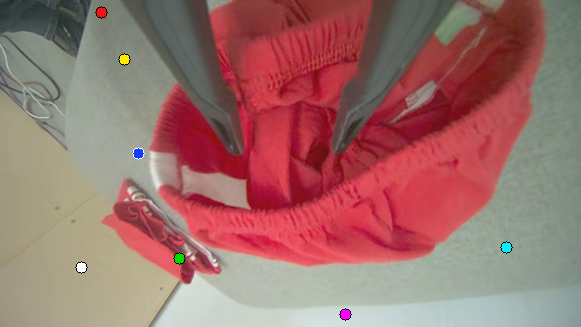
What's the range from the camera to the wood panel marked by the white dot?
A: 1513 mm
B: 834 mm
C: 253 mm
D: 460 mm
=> B
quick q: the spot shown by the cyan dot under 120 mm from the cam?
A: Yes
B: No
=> B
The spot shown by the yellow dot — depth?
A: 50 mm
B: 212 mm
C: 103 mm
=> B
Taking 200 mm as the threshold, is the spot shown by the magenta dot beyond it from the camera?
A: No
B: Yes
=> B
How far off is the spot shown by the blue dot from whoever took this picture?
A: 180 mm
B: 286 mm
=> B
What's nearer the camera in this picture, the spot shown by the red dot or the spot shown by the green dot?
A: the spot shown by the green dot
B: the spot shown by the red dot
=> B
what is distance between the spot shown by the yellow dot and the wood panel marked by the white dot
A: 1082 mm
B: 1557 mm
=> A
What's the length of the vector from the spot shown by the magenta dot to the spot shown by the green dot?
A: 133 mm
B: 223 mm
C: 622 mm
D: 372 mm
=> D
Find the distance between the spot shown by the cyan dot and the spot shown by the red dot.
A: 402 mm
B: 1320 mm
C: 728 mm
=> A
